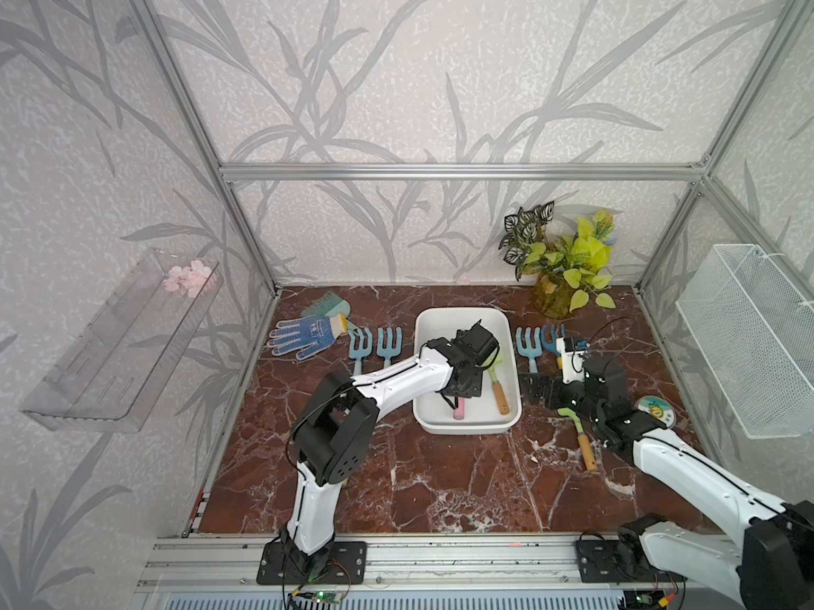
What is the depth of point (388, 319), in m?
1.14
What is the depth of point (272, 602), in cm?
71.3
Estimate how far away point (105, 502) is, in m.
0.67
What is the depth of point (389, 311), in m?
1.17
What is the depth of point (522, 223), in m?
1.06
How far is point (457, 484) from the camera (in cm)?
85.0
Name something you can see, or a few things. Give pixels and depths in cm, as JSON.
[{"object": "teal rake white handle", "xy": [360, 354], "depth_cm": 106.2}, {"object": "blue rake yellow handle", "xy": [544, 330], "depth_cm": 109.6}, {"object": "pink artificial flowers", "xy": [194, 279], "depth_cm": 76.8}, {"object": "dark patterned leaf plant", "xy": [523, 229], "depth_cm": 105.6}, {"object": "aluminium front rail", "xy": [546, 561], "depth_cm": 76.7}, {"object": "green potted plant", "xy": [568, 273], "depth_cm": 94.5}]
